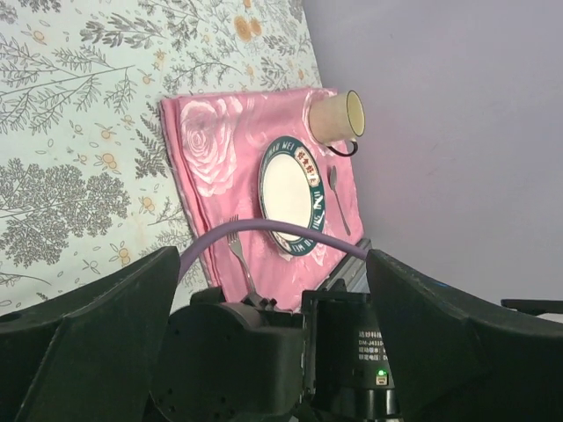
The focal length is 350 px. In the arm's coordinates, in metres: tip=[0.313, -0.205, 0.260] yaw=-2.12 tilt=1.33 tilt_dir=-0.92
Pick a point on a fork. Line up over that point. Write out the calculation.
Fork: pixel (235, 246)
Going straight down, the gripper lands at: (38, 277)
Offset right in the image ≈ 0.230 m
Offset up in the image ≈ 0.057 m
Image right, in the arm's axes = (cos(yaw), sin(yaw)) = (cos(-2.12), sin(-2.12)) = (-0.522, -0.853)
Image up, in the arm's axes = (-sin(yaw), cos(yaw)) = (0.853, -0.522)
Move = offset right · image right + offset up · image up = 0.230 · (-0.522, -0.853) + 0.057 · (0.853, -0.522) = (-0.071, -0.226) m
Goal = tip + move = (0.313, -0.205) + (-0.071, -0.226) = (0.242, -0.431) m
Distance to move = √((-0.071)² + (-0.226)²) = 0.237 m
Lined up before the move (within 0.02 m)? 0.237 ≥ 0.02, so no
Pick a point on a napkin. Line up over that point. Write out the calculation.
Napkin: pixel (217, 135)
Going straight down, the gripper lands at: (38, 277)
Offset right in the image ≈ 0.174 m
Offset up in the image ≈ 0.196 m
Image right, in the arm's axes = (cos(yaw), sin(yaw)) = (cos(-2.12), sin(-2.12)) = (-0.522, -0.853)
Image up, in the arm's axes = (-sin(yaw), cos(yaw)) = (0.853, -0.522)
Move = offset right · image right + offset up · image up = 0.174 · (-0.522, -0.853) + 0.196 · (0.853, -0.522) = (0.076, -0.251) m
Goal = tip + move = (0.313, -0.205) + (0.076, -0.251) = (0.389, -0.456) m
Distance to move = √(0.076² + (-0.251)²) = 0.262 m
Lined up before the move (within 0.02 m)? 0.262 ≥ 0.02, so no
